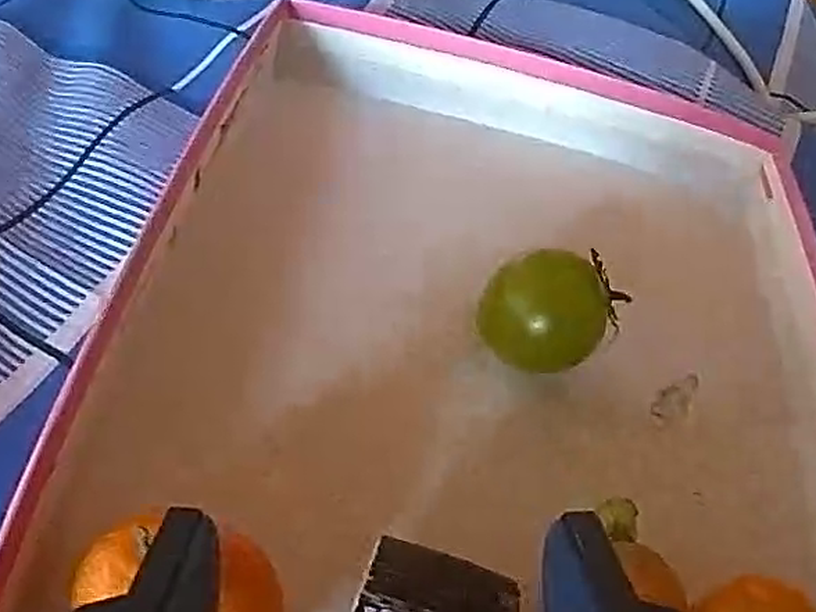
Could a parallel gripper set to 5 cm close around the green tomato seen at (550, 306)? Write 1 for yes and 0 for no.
1
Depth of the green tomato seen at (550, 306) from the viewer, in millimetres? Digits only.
201
